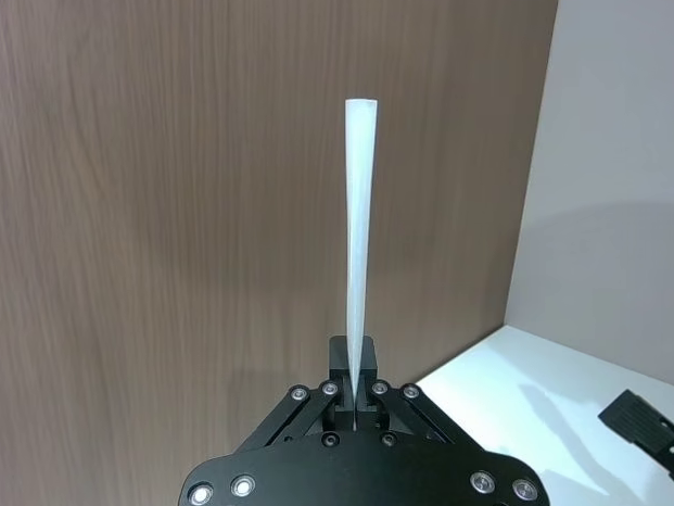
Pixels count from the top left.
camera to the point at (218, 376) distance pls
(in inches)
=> 13.0
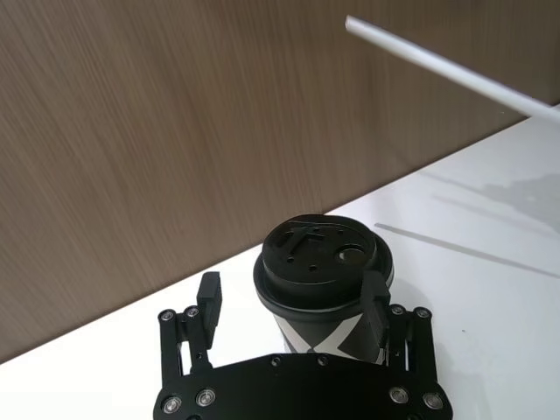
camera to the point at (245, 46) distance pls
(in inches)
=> 11.8
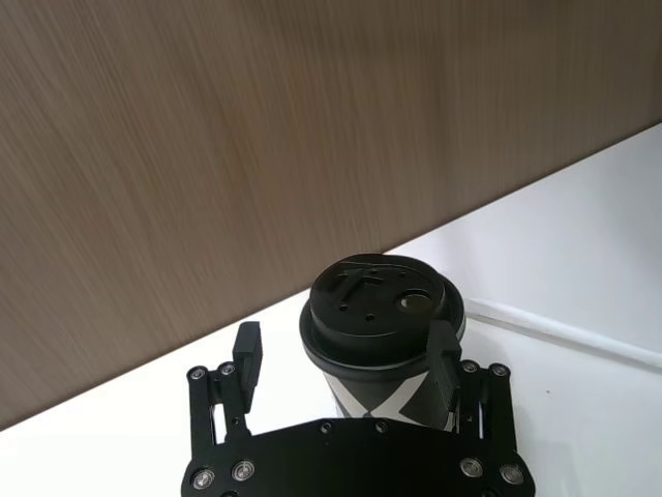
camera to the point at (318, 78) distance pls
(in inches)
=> 12.4
